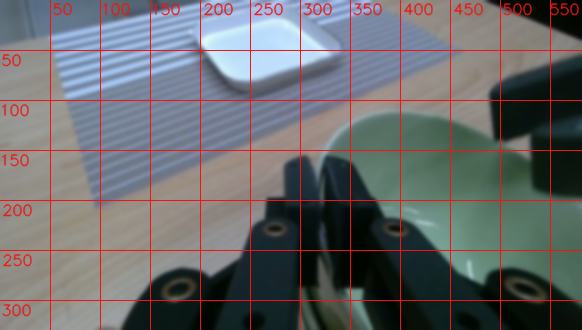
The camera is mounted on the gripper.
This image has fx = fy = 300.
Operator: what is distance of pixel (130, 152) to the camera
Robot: 25.8cm
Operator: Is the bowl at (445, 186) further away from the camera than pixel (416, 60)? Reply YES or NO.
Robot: NO
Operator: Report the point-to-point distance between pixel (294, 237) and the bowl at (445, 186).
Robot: 14.0cm
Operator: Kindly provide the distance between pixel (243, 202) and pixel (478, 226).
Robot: 15.7cm
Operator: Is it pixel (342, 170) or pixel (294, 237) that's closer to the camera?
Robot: pixel (294, 237)
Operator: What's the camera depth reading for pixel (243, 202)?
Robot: 23.1cm
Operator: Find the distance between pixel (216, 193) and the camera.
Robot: 23.5cm
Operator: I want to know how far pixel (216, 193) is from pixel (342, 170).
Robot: 16.0cm
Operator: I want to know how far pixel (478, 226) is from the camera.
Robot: 16.9cm
